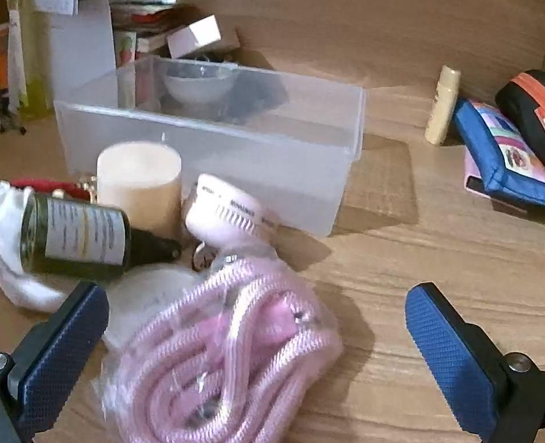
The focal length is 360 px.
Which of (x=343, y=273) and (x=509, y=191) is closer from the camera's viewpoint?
(x=343, y=273)

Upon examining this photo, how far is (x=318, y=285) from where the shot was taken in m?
0.23

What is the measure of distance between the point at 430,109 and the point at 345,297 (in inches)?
13.30

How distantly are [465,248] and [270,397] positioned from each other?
0.21 metres

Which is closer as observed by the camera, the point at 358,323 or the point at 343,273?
the point at 358,323

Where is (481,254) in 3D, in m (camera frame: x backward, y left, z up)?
(-0.263, -0.177, -0.032)

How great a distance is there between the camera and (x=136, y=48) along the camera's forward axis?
1.201 feet

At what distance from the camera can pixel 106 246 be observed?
6.42 inches

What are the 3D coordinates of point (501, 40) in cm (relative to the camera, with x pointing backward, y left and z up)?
(-35.0, -30.7, 22.6)

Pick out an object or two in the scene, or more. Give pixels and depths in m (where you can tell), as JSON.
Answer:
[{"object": "small pink fan", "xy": [230, 216], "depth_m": 0.201}, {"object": "dark green bottle", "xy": [77, 235], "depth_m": 0.155}, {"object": "blue wallet", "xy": [514, 161], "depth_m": 0.279}, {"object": "small cream tube", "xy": [441, 104], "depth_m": 0.383}, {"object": "clear plastic bin", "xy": [213, 145]}, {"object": "wooden desk", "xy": [404, 409], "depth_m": 0.162}]

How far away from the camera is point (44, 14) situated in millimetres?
335

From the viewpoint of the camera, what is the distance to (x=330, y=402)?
0.17 m

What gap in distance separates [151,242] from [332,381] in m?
0.13

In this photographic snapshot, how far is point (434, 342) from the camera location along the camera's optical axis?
8.9 cm

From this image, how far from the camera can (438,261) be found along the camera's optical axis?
0.26 metres

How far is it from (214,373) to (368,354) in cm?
9.4

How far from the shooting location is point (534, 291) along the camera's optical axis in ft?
0.75

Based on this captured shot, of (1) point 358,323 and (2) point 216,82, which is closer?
(1) point 358,323
